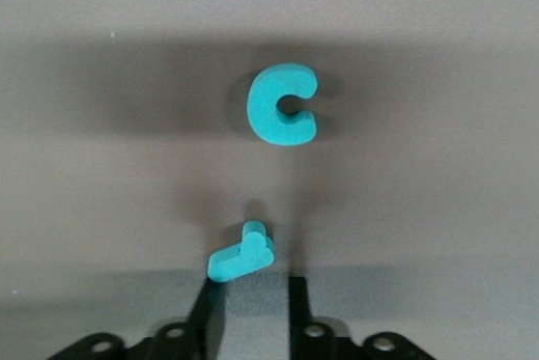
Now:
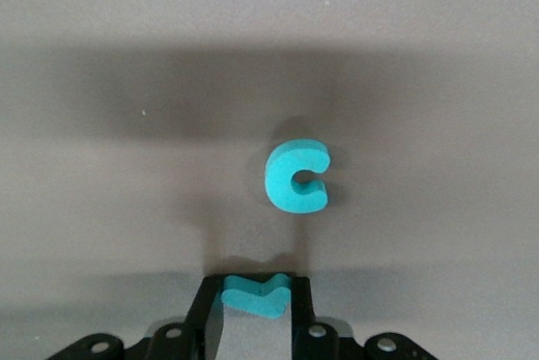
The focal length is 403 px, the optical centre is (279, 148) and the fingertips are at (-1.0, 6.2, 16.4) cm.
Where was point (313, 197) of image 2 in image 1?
[300, 126]
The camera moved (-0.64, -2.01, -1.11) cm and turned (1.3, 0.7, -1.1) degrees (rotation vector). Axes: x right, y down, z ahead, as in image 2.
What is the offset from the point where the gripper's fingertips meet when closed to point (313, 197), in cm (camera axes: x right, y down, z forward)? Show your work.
Same point in image 1: (300, 126)
Lens distortion: small
With the camera's turn undone = (300, 126) rotated by (-1.3, -0.7, 1.1) degrees = (295, 136)
Shift in y = 136 - 197 = -61 px
Pixels from centre = 136 - 148 = -12 px
Depth = (focal length · move down - pixels from centre · move ahead) / shift = (403 · (-2.01) - (-12) · (-1.11)) / (-61) = (-810.03 - 13.32) / (-61) = -823.35 / (-61) = 13.5 cm
Right of the camera = (x - centre x) · depth / focal length = (313 - 279) · 13.5 / 403 = 1.1 cm
Down from the camera = (y - centre y) · depth / focal length = (197 - 148) · 13.5 / 403 = 1.6 cm
From the fingertips = (right, down, depth) - fingertips = (1.1, 1.6, 13.5) - (-1.0, 6.2, 16.4) = (2.1, -4.6, -2.9) cm
If I closed now, would that point be between the fingertips? no
